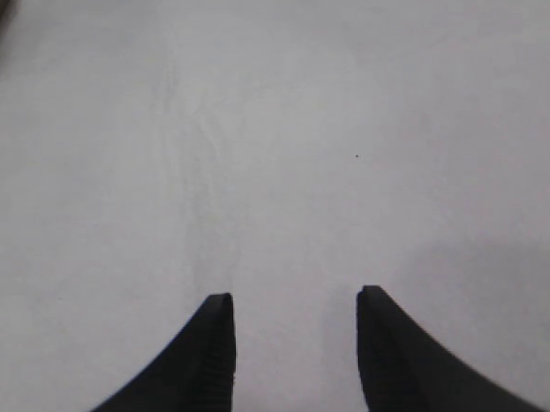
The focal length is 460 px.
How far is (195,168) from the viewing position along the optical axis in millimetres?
275

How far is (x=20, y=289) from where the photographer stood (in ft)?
0.818

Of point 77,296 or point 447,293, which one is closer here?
point 447,293

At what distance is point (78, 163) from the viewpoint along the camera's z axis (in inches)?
11.67

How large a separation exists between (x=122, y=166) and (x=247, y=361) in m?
0.150

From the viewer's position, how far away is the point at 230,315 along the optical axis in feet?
0.372

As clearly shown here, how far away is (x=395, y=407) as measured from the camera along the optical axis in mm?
86

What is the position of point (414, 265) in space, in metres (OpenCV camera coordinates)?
(0.064, 0.027, 0.213)

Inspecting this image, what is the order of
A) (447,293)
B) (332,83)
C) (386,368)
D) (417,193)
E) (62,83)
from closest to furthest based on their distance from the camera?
(386,368) < (447,293) < (417,193) < (332,83) < (62,83)

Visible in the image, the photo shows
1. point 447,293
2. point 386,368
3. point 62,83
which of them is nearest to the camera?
point 386,368

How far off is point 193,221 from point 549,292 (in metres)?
0.173

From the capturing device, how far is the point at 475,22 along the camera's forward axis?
11.83 inches

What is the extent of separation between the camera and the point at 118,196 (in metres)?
0.274

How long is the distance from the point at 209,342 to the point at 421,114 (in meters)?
0.214

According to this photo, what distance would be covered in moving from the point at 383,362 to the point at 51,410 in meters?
0.176

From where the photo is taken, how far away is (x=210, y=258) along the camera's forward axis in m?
0.237

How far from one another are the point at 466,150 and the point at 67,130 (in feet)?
0.844

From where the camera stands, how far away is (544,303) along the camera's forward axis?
19.3 cm

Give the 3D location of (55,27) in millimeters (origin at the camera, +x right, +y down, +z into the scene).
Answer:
(-191, -156, 400)

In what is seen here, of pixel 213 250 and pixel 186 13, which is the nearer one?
pixel 213 250

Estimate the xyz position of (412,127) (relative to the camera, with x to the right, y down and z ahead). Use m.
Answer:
(0.079, -0.045, 0.260)

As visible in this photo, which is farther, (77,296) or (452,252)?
(77,296)

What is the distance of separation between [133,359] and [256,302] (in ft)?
0.197
